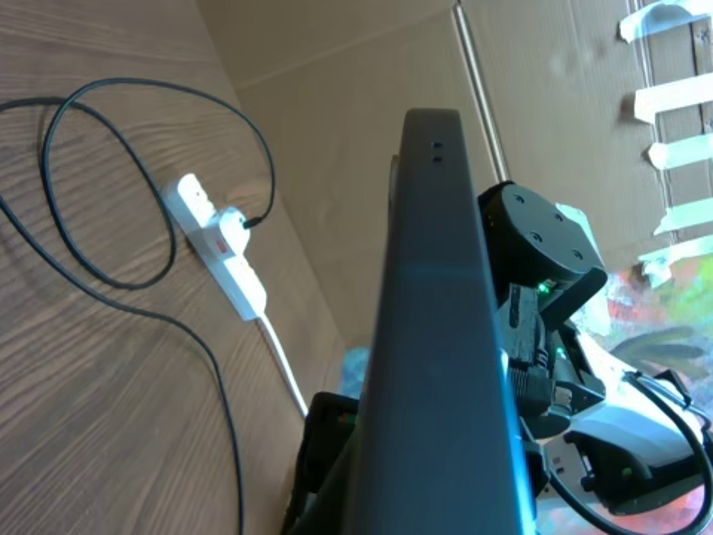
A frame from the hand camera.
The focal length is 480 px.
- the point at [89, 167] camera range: 18.6 in
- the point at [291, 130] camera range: 37.1 in
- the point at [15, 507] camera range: 12.2 in
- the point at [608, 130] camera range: 34.8 in
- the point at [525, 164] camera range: 36.3 in
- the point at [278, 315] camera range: 31.0 in
